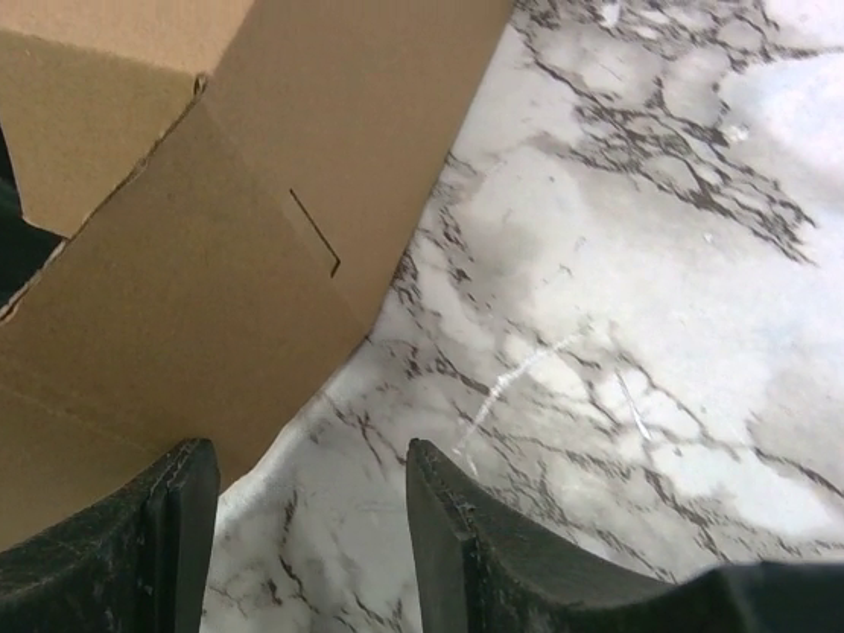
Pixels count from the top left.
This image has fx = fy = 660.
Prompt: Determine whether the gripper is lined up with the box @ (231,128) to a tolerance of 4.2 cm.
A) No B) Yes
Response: A) No

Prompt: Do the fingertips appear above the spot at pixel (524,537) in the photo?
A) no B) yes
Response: B) yes

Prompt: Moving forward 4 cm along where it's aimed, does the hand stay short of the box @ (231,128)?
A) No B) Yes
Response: A) No

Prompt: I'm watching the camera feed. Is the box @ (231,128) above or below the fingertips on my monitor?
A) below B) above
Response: B) above

